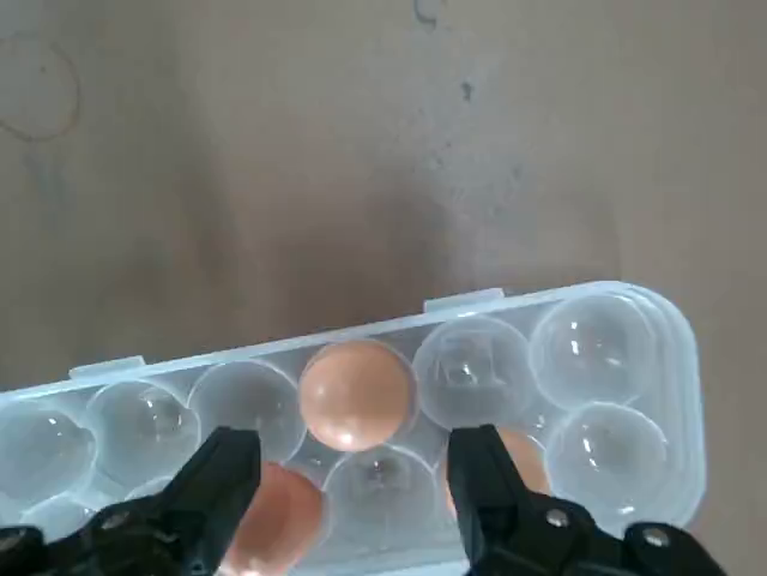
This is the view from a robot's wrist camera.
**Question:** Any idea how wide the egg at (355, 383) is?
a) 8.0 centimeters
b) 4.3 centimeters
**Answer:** b

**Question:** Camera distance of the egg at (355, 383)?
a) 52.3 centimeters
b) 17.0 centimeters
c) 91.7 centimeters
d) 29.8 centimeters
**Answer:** b

